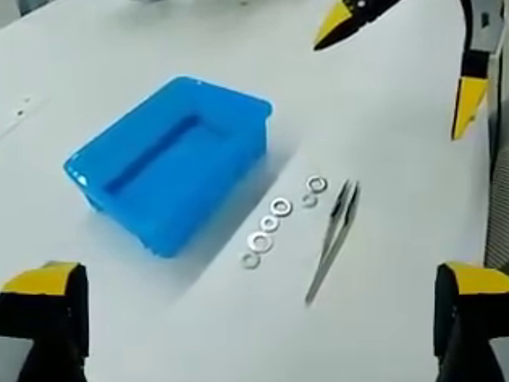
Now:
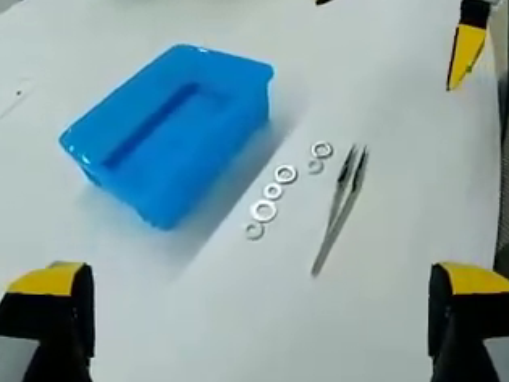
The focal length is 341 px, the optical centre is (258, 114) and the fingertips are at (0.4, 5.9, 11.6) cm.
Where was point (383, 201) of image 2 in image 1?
[376, 235]
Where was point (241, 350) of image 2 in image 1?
[237, 370]
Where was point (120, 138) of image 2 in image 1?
[122, 165]
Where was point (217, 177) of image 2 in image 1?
[216, 207]
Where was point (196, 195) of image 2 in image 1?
[195, 224]
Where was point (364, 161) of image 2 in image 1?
[356, 196]
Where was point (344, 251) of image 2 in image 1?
[337, 280]
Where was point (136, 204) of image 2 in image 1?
[138, 232]
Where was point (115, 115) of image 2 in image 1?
[119, 144]
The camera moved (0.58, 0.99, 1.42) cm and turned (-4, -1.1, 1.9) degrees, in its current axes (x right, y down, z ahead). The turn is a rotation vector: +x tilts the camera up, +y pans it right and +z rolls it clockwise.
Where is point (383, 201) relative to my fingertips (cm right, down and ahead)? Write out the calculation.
Match in image 1: (376, 235)
Lens distortion: too large to triangulate
Depth by eye ~ 25.0 cm
Right of the camera ~ 9.9 cm
Down from the camera ~ 6.8 cm
From the fingertips = (right, down, depth) - fingertips = (9.9, 6.8, 25.0) - (0.4, 5.9, 11.6) = (9.5, 0.9, 13.4) cm
Between the fingers? no
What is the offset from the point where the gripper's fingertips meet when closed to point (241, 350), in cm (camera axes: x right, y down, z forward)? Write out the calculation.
Match in image 1: (237, 370)
Lens distortion: too large to triangulate
Depth by eye ~ 17.5 cm
Right of the camera ~ -1.1 cm
Down from the camera ~ 14.6 cm
From the fingertips = (right, down, depth) - fingertips = (-1.1, 14.6, 17.5) - (0.4, 5.9, 11.6) = (-1.5, 8.7, 5.9) cm
Between the fingers? no
